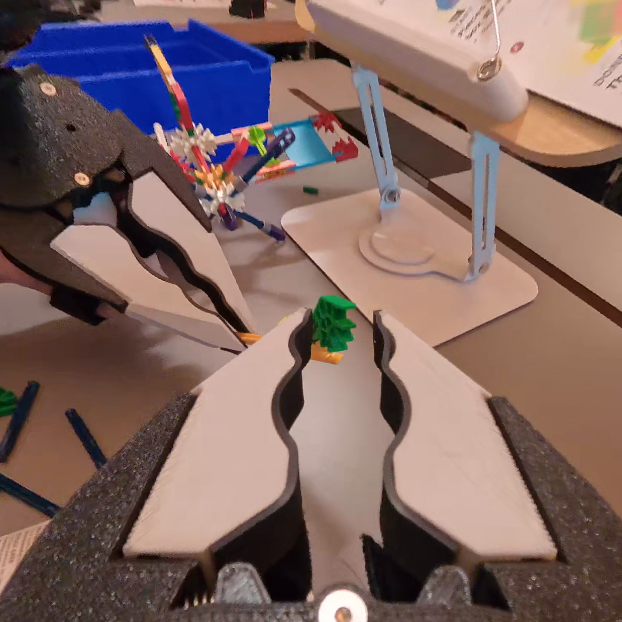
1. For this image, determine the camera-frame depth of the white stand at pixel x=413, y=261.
roughly 369 millimetres
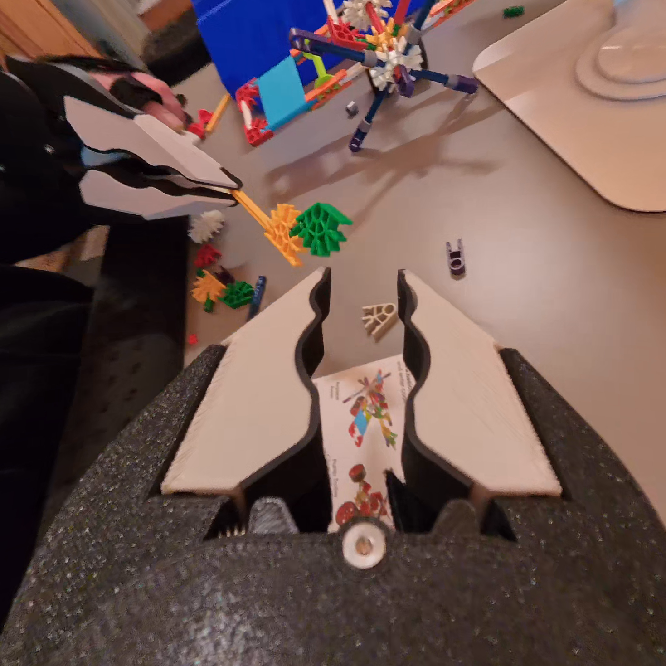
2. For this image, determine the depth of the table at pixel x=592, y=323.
roughly 171 millimetres
